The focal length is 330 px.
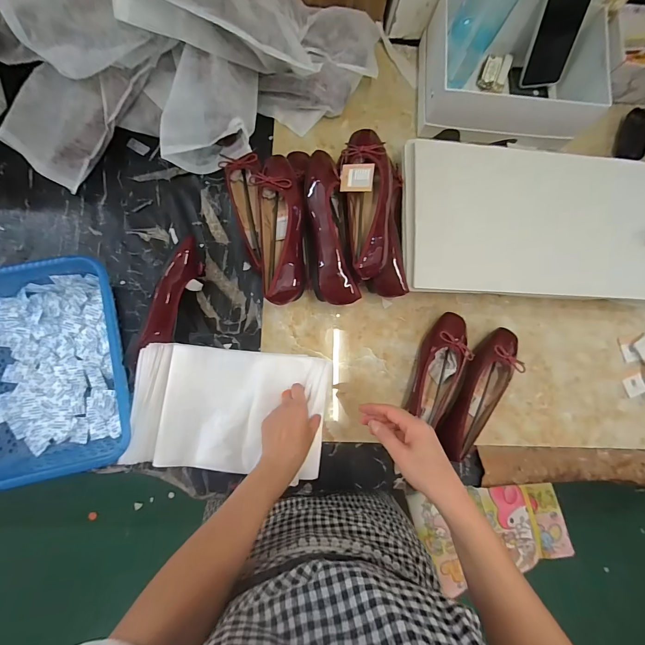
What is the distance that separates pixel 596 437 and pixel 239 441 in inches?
26.77

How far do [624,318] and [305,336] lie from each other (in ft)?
2.135

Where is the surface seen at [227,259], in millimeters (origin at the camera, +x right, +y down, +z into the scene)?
(-183, -120, 637)

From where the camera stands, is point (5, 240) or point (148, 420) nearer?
point (148, 420)

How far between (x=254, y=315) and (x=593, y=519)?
208.8 centimetres

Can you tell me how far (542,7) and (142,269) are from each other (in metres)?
0.853

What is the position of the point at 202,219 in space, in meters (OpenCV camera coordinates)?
(-0.229, -0.198, 0.636)

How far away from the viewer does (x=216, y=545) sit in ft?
1.137

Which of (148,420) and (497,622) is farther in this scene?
(148,420)

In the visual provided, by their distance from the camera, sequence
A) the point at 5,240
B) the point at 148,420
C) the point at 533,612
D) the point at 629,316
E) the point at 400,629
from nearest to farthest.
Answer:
the point at 400,629 → the point at 533,612 → the point at 148,420 → the point at 5,240 → the point at 629,316

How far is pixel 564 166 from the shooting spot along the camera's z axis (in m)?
0.612

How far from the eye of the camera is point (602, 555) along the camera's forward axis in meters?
1.654

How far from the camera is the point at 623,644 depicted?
5.346ft

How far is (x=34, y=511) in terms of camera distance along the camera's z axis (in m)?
1.262

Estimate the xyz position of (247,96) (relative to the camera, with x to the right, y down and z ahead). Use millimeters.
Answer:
(-131, -394, 578)

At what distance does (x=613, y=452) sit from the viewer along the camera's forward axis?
650 mm

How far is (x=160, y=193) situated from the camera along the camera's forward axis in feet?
2.084

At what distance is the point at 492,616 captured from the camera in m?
0.314

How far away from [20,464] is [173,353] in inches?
11.70

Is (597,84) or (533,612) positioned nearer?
(533,612)

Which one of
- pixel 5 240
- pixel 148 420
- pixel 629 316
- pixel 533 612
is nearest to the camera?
pixel 533 612

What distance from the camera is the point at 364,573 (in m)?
0.266

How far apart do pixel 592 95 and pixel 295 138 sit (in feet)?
1.773
